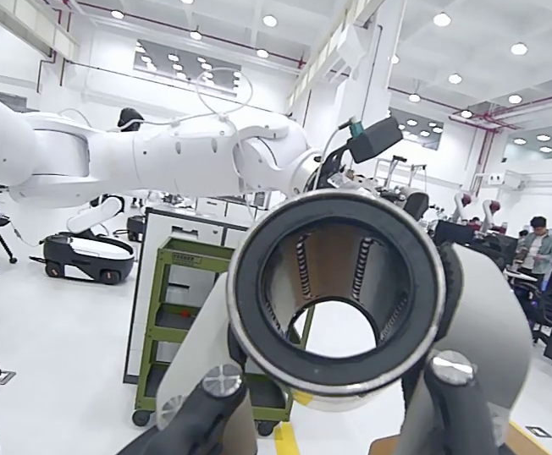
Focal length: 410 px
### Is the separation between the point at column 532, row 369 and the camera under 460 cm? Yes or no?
yes

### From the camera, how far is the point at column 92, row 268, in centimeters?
Around 329.0 cm.

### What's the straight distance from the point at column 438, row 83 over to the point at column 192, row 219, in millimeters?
Somewhere around 6249 mm.

